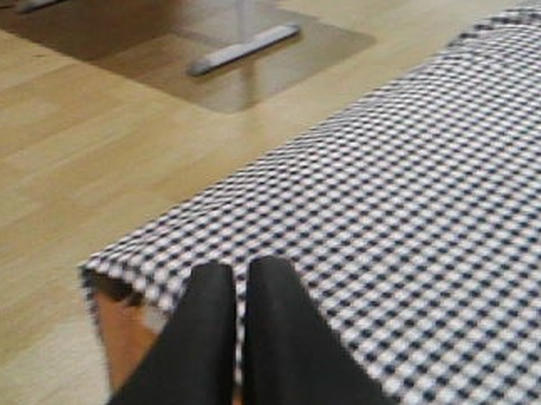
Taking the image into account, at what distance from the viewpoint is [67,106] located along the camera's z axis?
2397mm

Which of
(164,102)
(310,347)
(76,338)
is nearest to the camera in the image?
(310,347)

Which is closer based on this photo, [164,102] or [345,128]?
[345,128]

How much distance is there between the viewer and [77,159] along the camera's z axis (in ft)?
6.968

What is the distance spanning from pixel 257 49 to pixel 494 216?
1866 mm

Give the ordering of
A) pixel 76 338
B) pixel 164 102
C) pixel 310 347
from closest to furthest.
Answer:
pixel 310 347, pixel 76 338, pixel 164 102

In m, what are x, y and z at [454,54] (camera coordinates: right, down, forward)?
(0.312, -0.251, 1.400)

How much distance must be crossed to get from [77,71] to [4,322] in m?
1.222

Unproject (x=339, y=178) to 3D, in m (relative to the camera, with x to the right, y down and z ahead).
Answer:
(0.086, -0.031, 1.046)

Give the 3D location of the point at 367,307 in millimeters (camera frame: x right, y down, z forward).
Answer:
(95, 102, 836)

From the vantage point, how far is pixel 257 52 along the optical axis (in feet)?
8.920

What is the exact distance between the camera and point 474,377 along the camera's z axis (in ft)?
2.474

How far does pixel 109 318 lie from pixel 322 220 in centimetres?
28.4

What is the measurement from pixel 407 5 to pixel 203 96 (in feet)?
3.440

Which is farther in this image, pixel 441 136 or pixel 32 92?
pixel 32 92

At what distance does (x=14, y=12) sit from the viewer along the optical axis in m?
3.131

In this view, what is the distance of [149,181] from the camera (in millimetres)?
2026

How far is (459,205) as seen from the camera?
98.5cm

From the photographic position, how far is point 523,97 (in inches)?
48.04

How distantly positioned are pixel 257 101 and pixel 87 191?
2.095 ft

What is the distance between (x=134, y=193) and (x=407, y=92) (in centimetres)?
89.8

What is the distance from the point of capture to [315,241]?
93.4 centimetres

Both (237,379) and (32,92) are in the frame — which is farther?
(32,92)
